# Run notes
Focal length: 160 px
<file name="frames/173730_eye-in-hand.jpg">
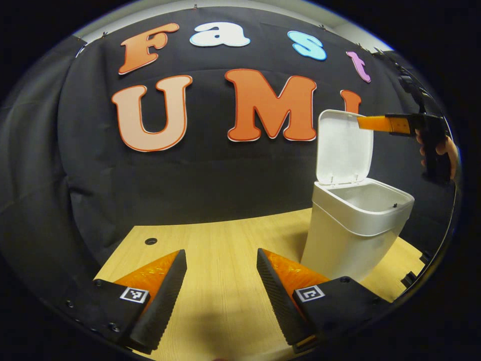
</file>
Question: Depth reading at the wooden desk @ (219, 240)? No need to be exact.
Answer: About 553 millimetres

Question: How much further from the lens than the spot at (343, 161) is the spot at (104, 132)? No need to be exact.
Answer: About 82 millimetres

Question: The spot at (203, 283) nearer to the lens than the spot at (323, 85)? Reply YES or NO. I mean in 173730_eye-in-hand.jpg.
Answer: YES

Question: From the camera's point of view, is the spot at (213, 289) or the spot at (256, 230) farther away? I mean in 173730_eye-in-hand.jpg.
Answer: The spot at (256, 230)

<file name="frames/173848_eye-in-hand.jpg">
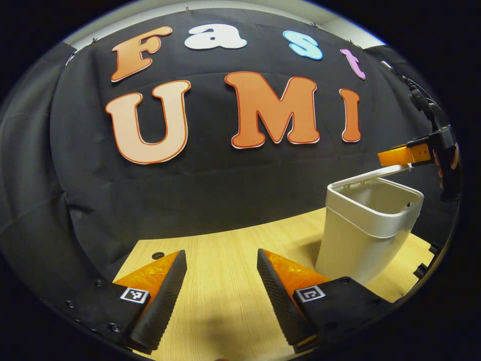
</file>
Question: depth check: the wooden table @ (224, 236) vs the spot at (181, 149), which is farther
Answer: The wooden table @ (224, 236)

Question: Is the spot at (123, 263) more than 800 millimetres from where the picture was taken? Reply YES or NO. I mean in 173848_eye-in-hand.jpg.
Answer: NO

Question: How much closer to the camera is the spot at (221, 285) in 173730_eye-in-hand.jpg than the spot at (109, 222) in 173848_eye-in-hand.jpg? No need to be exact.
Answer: 111 millimetres

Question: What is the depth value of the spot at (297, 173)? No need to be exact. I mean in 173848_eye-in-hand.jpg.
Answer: About 615 millimetres

